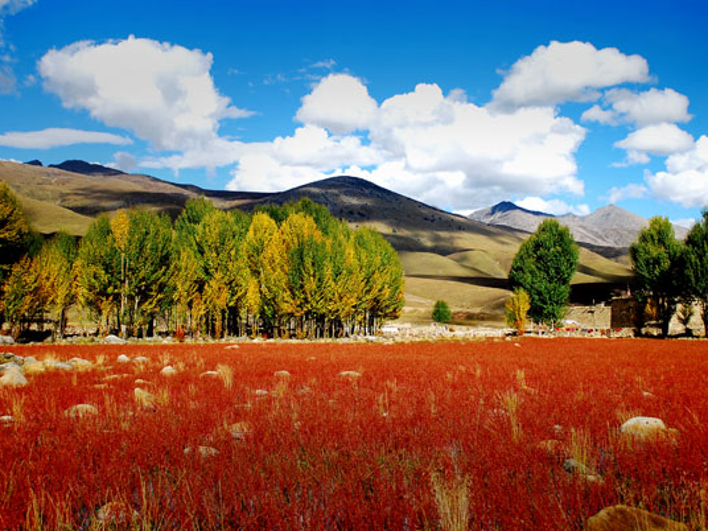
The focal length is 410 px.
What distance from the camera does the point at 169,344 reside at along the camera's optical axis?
29519 millimetres

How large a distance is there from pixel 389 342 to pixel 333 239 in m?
16.9

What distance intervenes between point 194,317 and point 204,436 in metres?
34.4

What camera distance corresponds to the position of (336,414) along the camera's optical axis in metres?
6.85

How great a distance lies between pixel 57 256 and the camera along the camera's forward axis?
39.8 m

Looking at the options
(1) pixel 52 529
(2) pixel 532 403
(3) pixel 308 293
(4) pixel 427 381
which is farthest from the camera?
(3) pixel 308 293

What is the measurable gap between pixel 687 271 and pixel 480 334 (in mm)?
20404

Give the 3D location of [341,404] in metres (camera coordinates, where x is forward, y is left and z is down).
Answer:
(7.76, 0.24, 2.66)

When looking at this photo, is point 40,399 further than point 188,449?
Yes

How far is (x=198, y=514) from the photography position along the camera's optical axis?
11.3ft

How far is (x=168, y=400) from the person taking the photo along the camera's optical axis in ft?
26.9

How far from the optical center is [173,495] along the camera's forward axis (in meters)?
3.80

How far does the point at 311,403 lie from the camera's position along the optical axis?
788cm

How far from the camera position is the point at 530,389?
9.44 meters

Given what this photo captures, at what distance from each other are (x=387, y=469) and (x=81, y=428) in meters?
4.74

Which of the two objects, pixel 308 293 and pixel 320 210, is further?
pixel 320 210

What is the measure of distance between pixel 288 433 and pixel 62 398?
5.94m

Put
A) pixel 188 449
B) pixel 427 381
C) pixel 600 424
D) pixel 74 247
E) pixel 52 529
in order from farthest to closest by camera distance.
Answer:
1. pixel 74 247
2. pixel 427 381
3. pixel 600 424
4. pixel 188 449
5. pixel 52 529

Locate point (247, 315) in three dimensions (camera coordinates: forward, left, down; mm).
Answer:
(45239, 11822, 5524)

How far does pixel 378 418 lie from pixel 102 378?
9092mm

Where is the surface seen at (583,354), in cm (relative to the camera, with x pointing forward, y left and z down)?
(1913, -1086, 423)

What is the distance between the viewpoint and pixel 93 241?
37.0 m

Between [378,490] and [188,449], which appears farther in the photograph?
[188,449]
